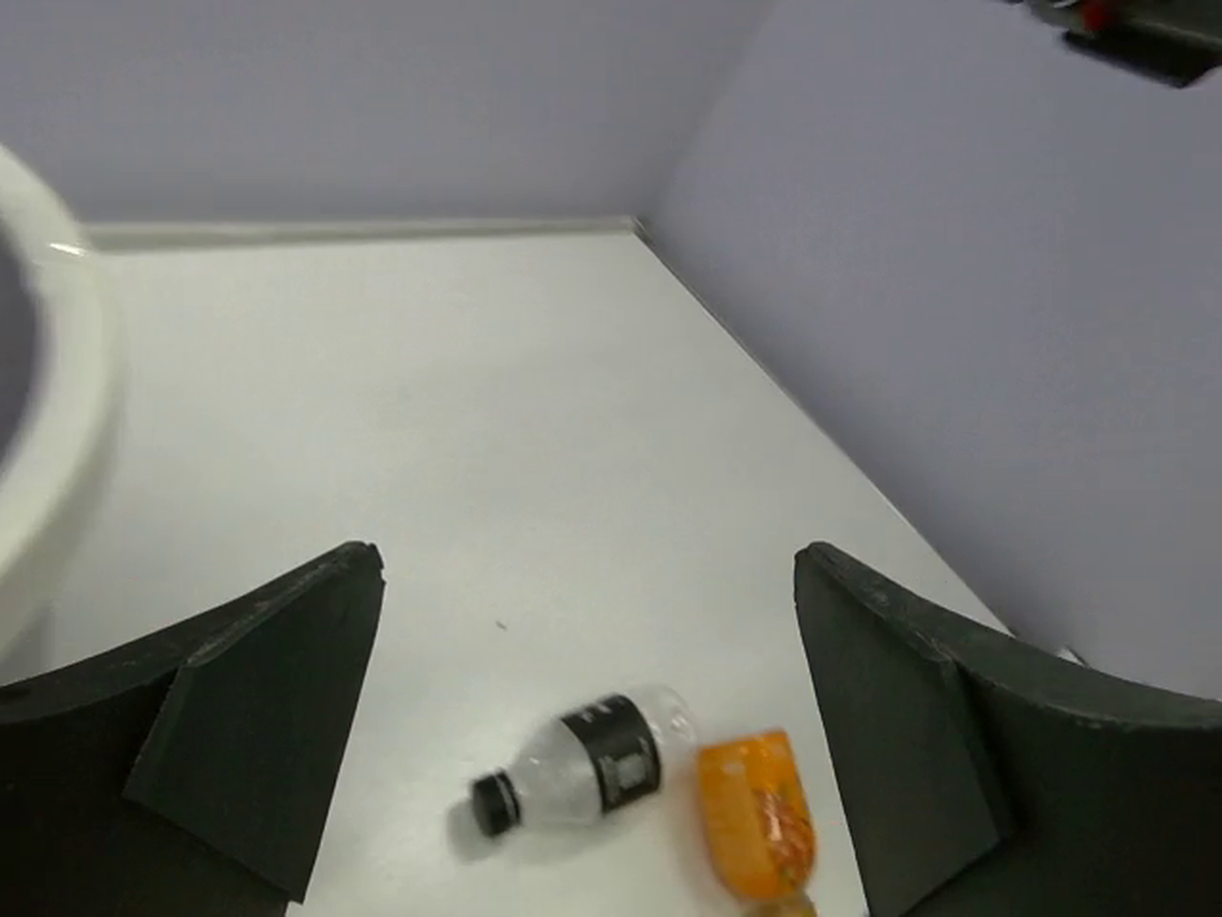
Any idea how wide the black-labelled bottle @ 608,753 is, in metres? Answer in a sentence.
Side to side, the width of the black-labelled bottle @ 608,753 is about 0.057 m.
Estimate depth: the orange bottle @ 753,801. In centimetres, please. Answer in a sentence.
From where the picture was taken, the orange bottle @ 753,801 is about 44.0 cm away.
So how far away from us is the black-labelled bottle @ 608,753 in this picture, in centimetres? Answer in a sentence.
The black-labelled bottle @ 608,753 is at a depth of 41.4 cm.
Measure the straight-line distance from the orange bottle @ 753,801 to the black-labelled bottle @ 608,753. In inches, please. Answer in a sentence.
The orange bottle @ 753,801 and the black-labelled bottle @ 608,753 are 3.8 in apart.
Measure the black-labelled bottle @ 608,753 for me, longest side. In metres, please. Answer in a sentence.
Physically, the black-labelled bottle @ 608,753 is about 0.136 m in length.
